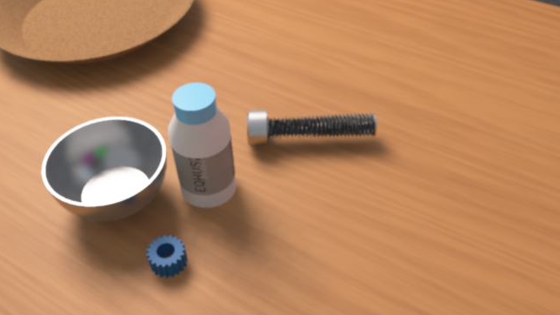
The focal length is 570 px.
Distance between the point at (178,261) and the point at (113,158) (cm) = 12
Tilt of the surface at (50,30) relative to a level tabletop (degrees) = 0
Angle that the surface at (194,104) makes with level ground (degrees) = 0
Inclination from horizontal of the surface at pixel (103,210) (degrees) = 86
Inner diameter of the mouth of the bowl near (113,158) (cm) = 9
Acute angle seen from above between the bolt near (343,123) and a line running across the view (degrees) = 1
